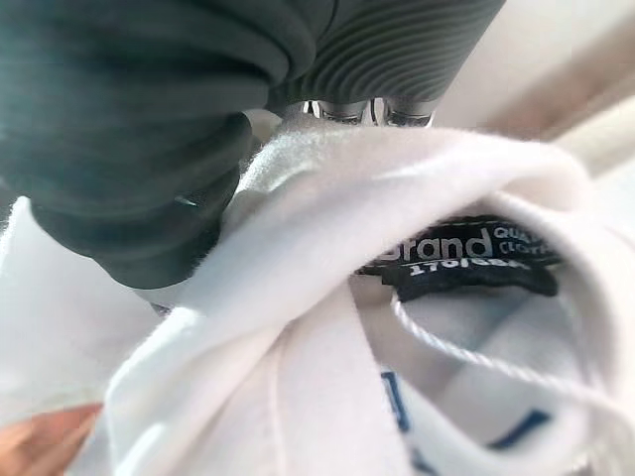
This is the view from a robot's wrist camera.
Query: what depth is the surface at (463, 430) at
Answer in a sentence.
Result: I'd estimate 69 mm.
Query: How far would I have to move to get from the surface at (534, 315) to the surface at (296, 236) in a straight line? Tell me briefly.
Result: ~63 mm
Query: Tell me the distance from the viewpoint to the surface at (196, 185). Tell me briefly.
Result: Looks like 64 mm.
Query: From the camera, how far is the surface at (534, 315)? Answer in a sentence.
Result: The surface at (534, 315) sits about 77 mm away.
